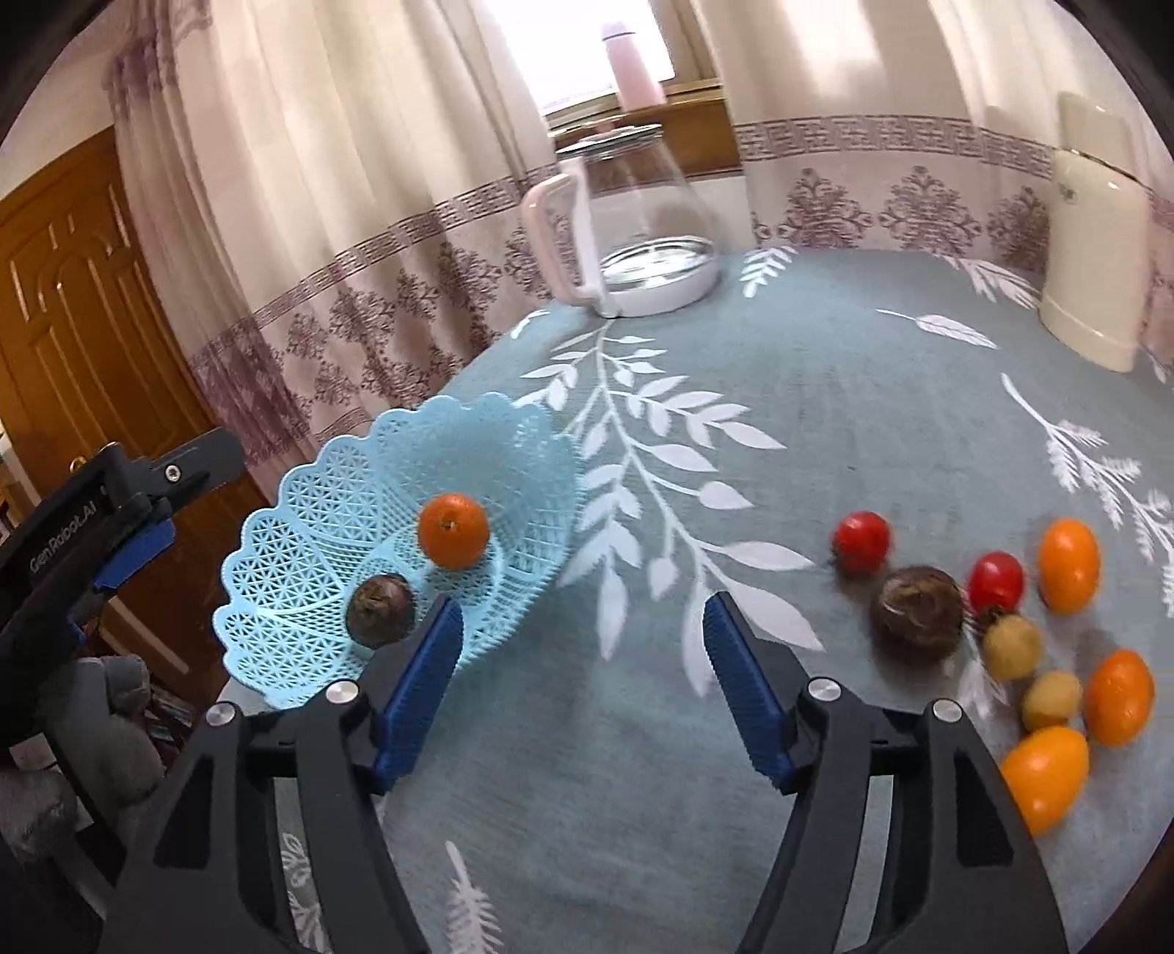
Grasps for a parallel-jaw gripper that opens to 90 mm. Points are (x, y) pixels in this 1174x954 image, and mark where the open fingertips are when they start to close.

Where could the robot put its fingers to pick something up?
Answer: [[789, 571], [922, 530]]

